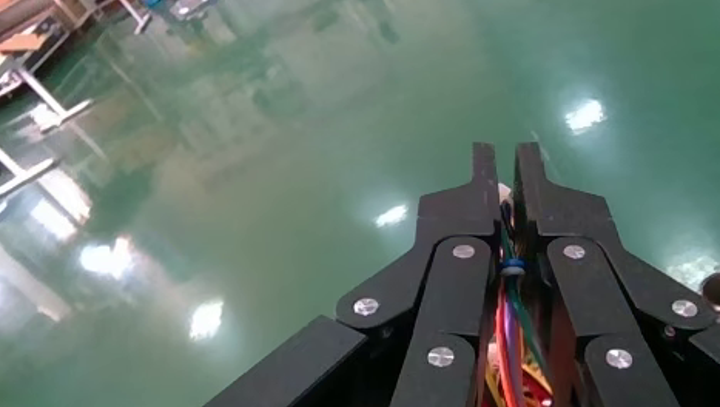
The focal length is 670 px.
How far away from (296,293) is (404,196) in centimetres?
48.5

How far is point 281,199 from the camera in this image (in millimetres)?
2699

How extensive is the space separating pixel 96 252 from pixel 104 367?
2.371 ft

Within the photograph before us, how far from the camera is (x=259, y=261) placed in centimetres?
251.0

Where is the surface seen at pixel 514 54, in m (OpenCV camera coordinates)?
(0.603, -0.582, 2.546)

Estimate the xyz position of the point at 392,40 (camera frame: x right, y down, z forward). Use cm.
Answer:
(15.6, -76.1, 311.9)

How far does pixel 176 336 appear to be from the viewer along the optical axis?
2.454m

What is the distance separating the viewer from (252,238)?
8.609 ft

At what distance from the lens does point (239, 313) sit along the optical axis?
7.800 ft

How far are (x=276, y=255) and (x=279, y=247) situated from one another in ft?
0.110

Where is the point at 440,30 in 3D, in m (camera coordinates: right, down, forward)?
(0.361, -0.779, 2.959)

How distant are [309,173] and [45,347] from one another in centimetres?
118.2

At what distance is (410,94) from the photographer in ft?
9.001

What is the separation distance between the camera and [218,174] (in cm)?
306.6

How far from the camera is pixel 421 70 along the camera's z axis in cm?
281.4

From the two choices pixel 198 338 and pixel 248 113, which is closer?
pixel 198 338

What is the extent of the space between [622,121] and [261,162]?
5.120ft

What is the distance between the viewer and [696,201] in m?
1.628

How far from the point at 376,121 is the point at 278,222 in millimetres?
564

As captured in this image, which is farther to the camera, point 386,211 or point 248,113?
point 248,113

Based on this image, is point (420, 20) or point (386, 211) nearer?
point (386, 211)
